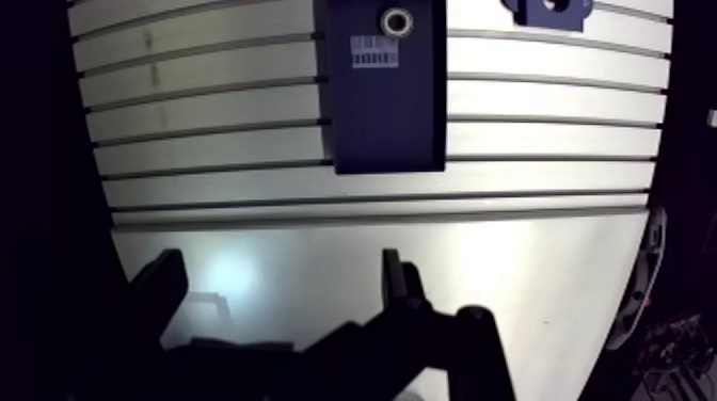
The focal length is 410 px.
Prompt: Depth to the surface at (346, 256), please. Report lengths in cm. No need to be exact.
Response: about 53 cm

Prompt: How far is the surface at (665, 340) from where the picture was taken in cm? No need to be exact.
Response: about 176 cm

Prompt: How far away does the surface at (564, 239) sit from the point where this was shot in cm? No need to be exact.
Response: about 52 cm

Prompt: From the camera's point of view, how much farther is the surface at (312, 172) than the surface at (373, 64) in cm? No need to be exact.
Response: about 7 cm

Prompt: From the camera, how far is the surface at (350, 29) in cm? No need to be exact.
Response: about 41 cm

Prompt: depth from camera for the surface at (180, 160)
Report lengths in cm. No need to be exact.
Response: about 49 cm

